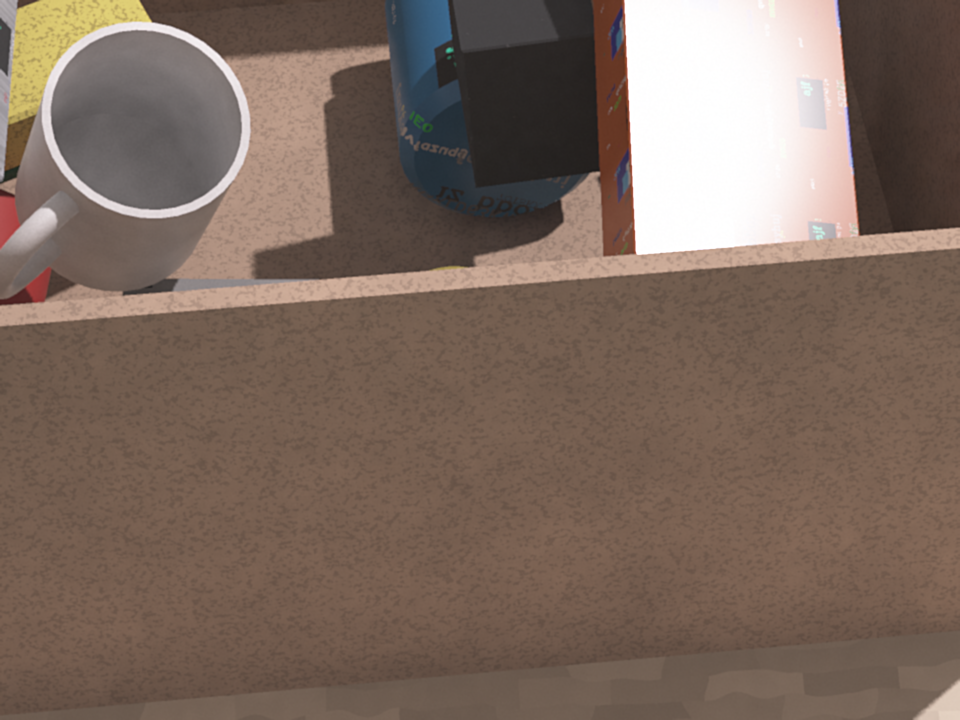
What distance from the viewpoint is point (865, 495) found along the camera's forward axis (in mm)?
879

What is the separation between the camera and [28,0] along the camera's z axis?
1175 mm

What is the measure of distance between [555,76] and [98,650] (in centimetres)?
27.7

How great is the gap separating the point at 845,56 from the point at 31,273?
0.44 metres

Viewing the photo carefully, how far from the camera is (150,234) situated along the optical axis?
2.875ft

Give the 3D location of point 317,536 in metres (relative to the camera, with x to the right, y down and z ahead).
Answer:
(-0.057, 0.062, 0.867)

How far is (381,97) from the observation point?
1148 millimetres

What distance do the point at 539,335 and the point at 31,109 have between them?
29.3cm

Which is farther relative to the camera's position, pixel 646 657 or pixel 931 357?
pixel 646 657

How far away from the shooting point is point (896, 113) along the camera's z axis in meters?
1.06

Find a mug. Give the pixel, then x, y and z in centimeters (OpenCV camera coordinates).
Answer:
(131,150), at (-13.5, -8.1, 95.2)

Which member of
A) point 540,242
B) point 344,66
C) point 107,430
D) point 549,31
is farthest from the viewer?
point 344,66

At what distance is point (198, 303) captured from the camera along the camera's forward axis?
774 millimetres

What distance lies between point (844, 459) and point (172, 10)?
47.4cm

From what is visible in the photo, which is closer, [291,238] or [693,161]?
[693,161]

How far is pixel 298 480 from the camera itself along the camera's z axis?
84.2 cm

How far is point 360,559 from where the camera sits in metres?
0.88

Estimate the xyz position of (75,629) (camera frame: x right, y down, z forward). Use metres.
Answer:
(-0.148, 0.098, 0.897)
